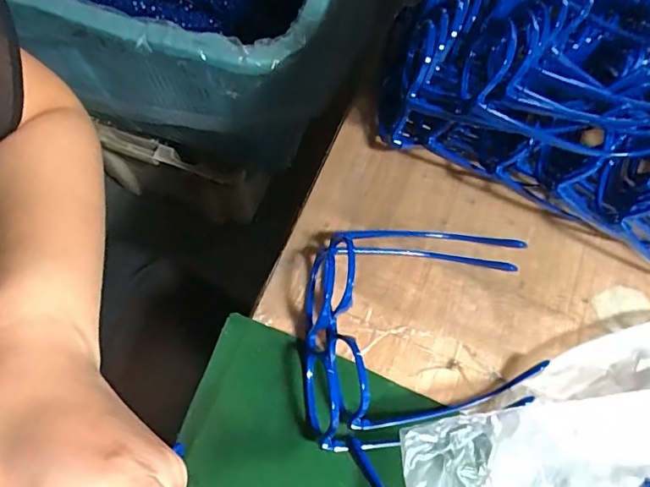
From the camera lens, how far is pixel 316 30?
560mm

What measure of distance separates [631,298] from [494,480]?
0.562ft

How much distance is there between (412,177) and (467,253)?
68 millimetres

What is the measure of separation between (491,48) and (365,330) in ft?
0.652

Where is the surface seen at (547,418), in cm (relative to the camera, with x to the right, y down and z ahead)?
(12.4, 9.8, 27.1)

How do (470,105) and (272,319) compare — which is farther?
(272,319)

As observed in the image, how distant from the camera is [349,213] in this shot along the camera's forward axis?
1.159 feet

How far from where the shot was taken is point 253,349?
311 mm

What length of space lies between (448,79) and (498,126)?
44 mm

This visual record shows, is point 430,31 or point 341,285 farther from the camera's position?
point 341,285

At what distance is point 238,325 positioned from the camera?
1.025 ft

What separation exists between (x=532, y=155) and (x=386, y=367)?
0.172 metres

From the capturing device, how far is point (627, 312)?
33.7cm

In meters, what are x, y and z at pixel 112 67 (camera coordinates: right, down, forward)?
(-0.264, -0.220, 0.604)

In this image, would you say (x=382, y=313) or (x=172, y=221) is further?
(x=172, y=221)

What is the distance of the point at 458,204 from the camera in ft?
1.166

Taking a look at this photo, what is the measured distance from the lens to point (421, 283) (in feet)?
1.102

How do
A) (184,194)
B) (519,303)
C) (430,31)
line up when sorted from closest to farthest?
(430,31) < (519,303) < (184,194)

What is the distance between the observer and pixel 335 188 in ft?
1.169

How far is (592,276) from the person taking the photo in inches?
13.58

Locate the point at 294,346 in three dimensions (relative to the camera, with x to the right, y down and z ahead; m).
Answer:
(-0.020, 0.068, 0.319)

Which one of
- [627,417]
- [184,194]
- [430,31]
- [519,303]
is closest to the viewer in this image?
[627,417]

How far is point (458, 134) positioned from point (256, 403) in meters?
0.227
